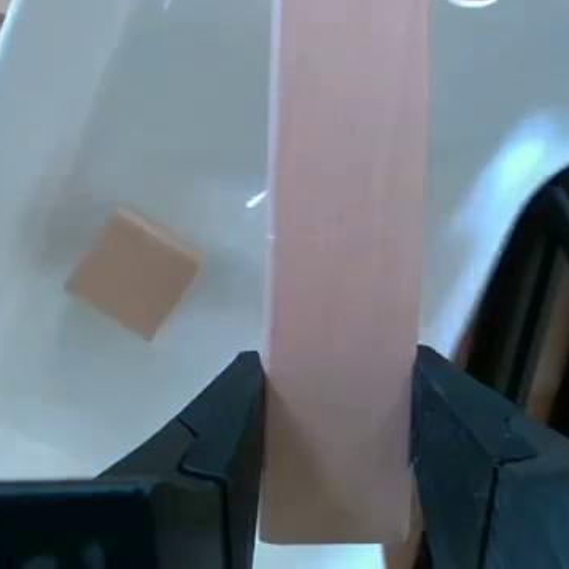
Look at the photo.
Q: If you listed the objects in the order a Hebrew reader scans a line, which comes last, the tan bar or the tan cube at (131,274)?
A: the tan cube
Q: If you reflected this image in a mirror held along its side edge, would the reflection show the tan cube at (131,274) to the left or right of the tan bar?
A: right
Q: Would it be accurate to say the tan bar is farther from the camera than the tan cube at (131,274)?
A: no
Q: Relative to the tan cube at (131,274), does the tan bar belong to the background or the foreground of the shot?
A: the foreground
